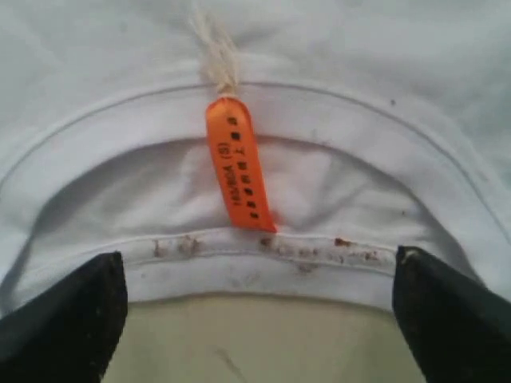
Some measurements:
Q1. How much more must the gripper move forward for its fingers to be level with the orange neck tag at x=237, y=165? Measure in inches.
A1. The along-axis distance from the fingertips to the orange neck tag at x=237, y=165 works out to 0.4 inches.

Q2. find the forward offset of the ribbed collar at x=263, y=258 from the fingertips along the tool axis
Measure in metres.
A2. Along where the gripper points, the separation between its tips and the ribbed collar at x=263, y=258 is 0.020 metres.

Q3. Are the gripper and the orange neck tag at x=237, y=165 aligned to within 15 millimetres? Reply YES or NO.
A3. NO.

